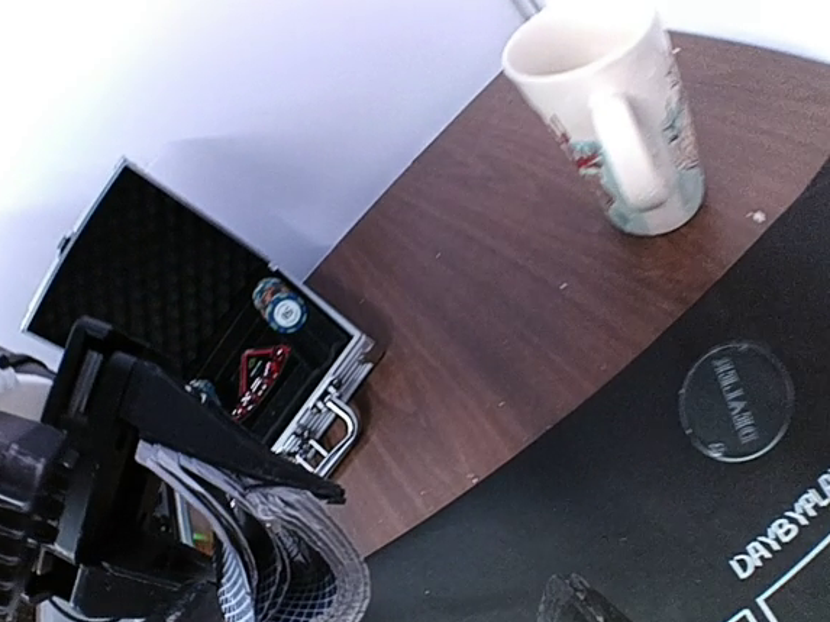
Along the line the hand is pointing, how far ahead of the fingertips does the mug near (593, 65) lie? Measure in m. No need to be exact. 0.16 meters
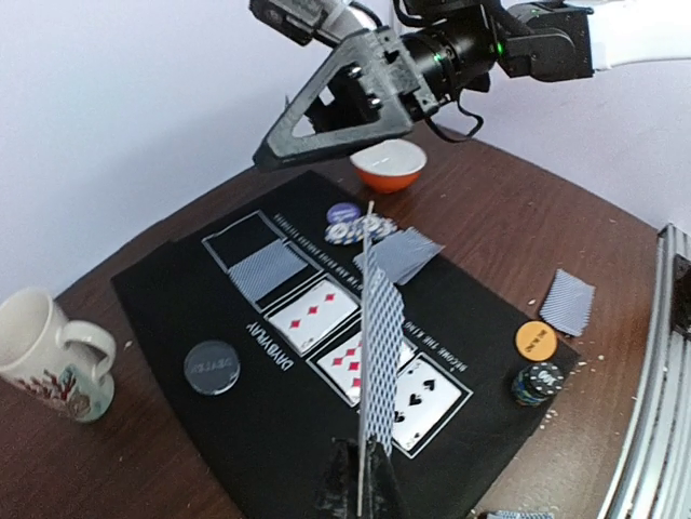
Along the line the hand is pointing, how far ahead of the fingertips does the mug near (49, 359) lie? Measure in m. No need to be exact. 0.11 meters
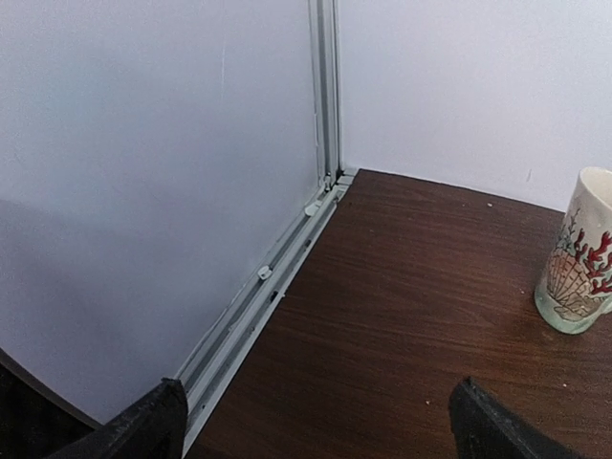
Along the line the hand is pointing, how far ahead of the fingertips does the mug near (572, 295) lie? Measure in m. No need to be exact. 0.11 meters
